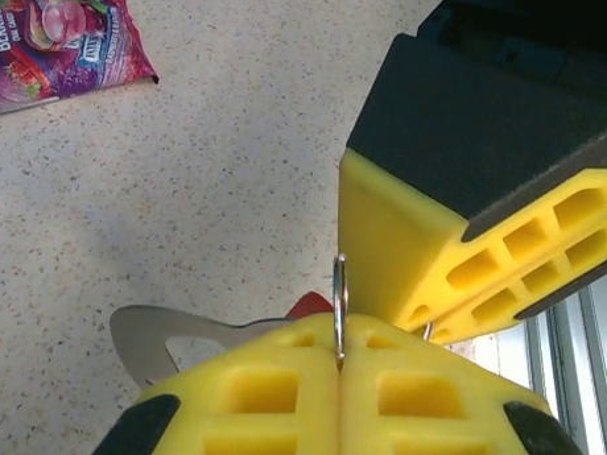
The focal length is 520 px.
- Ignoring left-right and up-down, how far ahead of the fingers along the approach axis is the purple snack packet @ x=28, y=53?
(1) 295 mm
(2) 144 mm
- (1)
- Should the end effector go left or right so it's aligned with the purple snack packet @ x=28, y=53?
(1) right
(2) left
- (2)
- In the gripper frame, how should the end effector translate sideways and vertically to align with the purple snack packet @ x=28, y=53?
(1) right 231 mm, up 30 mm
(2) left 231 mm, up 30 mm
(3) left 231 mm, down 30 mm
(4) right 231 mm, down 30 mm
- (3)
